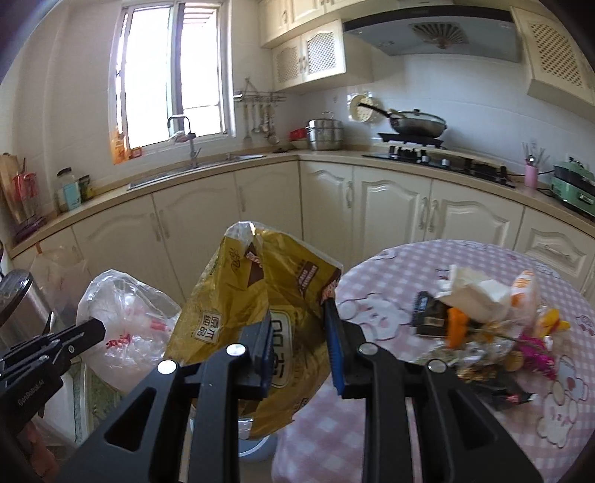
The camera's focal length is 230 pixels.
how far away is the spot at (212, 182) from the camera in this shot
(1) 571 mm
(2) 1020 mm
(2) 1020 mm

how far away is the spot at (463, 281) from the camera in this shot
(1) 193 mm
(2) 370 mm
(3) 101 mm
(1) 193 mm

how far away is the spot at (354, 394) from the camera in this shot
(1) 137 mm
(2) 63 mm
(2) 63 mm

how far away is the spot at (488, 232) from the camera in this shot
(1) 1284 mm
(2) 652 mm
(2) 652 mm

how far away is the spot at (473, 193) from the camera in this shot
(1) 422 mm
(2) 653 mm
(2) 653 mm

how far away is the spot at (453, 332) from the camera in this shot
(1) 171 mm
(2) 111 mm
(1) 171 mm

